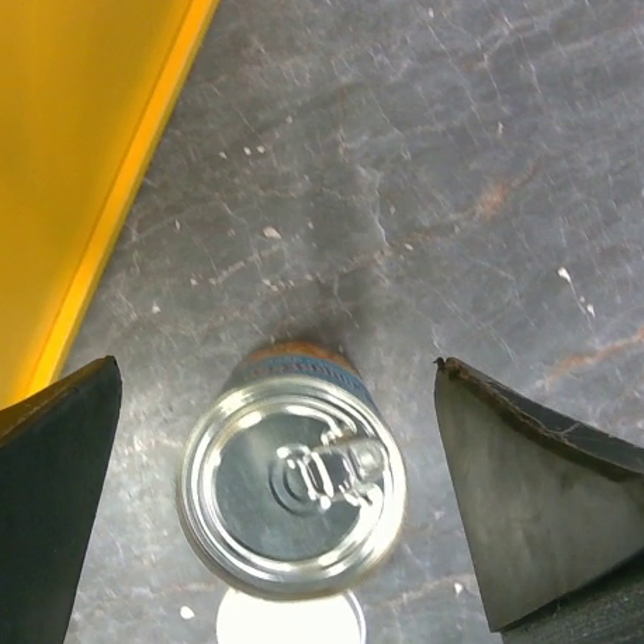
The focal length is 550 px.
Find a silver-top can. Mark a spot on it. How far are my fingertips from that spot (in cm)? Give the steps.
Where the fingertips would meet: at (275, 377), depth: about 14.9 cm
Silver-top can: at (293, 488), depth: about 20.1 cm
Forward = object depth - fingertip depth = 20.1 - 14.9 = 5.2 cm
Right of the fingertips: about 0.6 cm
Down from the fingertips: about 4.7 cm
Total distance = sqrt(forward^2 + right^2 + down^2) = sqrt(5.2^2 + 0.6^2 + 4.7^2) = 7.0 cm
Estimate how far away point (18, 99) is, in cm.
17.7
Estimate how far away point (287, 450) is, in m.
0.199
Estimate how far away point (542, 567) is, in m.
0.090
